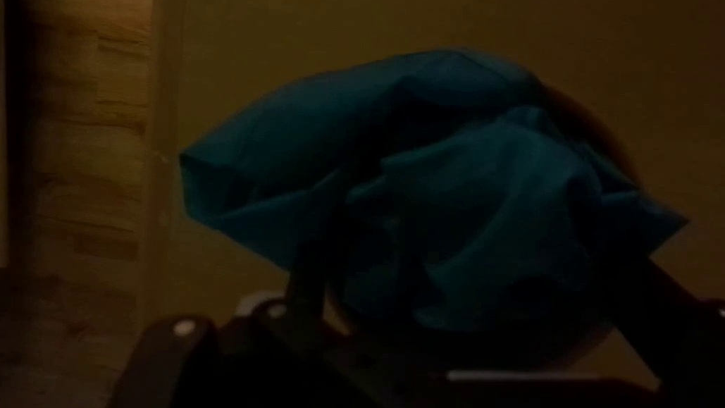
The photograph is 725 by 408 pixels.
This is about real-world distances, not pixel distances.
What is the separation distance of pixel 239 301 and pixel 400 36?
0.182 meters

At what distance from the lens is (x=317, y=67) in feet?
0.922

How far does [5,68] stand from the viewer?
1013mm

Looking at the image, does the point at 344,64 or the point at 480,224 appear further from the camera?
the point at 344,64

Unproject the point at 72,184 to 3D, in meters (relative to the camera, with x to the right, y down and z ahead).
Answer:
(-0.649, -0.043, 1.160)

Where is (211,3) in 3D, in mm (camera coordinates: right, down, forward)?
(-82, -109, 282)

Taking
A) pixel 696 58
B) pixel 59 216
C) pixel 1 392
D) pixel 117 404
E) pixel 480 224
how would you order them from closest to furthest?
pixel 117 404 < pixel 480 224 < pixel 696 58 < pixel 59 216 < pixel 1 392

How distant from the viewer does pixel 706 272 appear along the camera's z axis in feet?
0.903

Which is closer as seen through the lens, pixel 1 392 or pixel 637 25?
pixel 637 25

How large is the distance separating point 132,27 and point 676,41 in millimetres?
1069

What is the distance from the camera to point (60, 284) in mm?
1215

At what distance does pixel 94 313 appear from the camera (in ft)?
3.999

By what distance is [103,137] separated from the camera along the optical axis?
112.7 centimetres

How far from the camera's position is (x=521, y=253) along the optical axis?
0.125 metres

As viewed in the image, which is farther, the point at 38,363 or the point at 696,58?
the point at 38,363

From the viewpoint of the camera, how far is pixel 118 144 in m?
1.126

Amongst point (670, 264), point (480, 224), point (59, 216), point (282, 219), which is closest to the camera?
point (480, 224)

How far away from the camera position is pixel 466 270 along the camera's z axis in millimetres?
131

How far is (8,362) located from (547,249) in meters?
1.521

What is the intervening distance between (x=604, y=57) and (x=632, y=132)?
0.041 meters

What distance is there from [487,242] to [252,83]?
200mm

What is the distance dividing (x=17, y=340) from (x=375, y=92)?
1.447m

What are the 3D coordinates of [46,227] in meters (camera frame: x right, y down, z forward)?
(-0.726, 0.053, 1.190)
